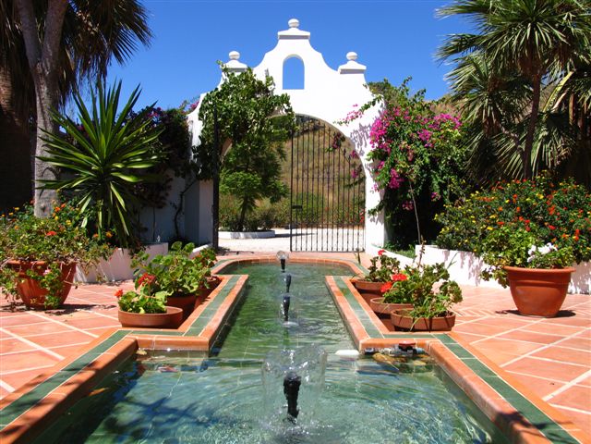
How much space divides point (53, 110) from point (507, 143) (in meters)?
6.94

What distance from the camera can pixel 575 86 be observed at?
8672mm

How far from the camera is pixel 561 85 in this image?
9.10 metres

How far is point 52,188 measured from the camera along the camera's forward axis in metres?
7.25

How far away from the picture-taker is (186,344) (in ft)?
13.5

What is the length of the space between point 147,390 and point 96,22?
729 centimetres

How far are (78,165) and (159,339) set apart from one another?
415 centimetres

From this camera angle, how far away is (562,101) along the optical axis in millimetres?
9180

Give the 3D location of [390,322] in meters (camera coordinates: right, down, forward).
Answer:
(0.90, 0.95, 5.26)

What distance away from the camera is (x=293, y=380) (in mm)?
2811

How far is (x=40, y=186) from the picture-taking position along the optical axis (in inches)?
304

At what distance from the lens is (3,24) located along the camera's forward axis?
8.36m

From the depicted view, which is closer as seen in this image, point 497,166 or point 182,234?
point 497,166

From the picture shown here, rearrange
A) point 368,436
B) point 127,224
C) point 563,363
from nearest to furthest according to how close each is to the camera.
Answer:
point 368,436, point 563,363, point 127,224

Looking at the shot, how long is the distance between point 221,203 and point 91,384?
16.8 meters

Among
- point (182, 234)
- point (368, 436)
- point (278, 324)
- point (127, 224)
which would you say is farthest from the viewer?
point (182, 234)

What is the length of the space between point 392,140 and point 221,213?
31.7 ft

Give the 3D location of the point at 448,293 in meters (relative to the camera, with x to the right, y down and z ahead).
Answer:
(1.33, 0.62, 4.81)

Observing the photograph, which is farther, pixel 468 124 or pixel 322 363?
pixel 468 124

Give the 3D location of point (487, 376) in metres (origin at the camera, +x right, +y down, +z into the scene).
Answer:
(1.14, 0.92, 3.29)

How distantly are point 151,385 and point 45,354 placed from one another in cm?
101

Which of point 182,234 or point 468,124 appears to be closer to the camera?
point 468,124

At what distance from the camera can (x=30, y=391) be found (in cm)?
289
